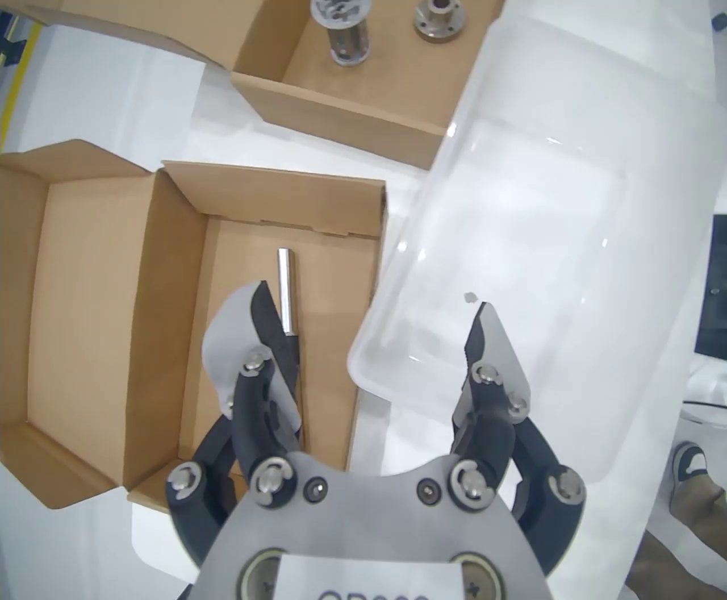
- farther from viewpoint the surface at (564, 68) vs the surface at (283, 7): the surface at (283, 7)
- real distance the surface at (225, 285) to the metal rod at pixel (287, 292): 0.081 m
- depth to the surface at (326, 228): 0.278 m
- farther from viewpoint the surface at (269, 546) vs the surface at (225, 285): the surface at (225, 285)
